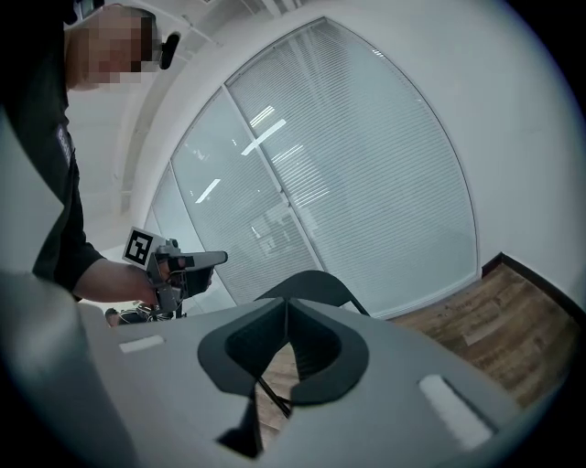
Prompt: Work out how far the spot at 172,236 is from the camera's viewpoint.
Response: 1.748 m

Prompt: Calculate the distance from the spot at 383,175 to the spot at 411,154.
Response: 0.224 m

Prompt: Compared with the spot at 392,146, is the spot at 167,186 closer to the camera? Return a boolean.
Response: False

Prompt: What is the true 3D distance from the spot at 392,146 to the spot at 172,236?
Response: 2.729 m

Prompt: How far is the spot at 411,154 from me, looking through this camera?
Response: 0.588 m

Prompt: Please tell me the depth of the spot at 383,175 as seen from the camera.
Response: 0.685 m

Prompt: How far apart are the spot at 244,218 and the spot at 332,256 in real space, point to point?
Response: 0.748 m

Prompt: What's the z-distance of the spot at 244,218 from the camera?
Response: 1.108 m

